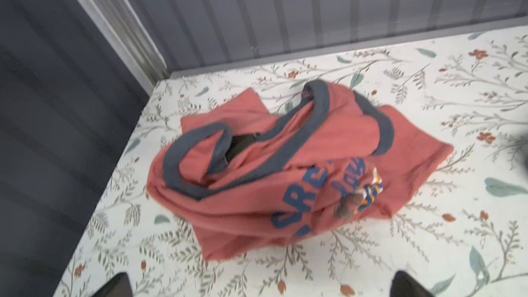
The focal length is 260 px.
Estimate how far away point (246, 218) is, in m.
0.230
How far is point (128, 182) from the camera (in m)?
0.362
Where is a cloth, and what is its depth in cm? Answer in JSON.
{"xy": [250, 196], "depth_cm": 22.7}
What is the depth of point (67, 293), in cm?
28.9
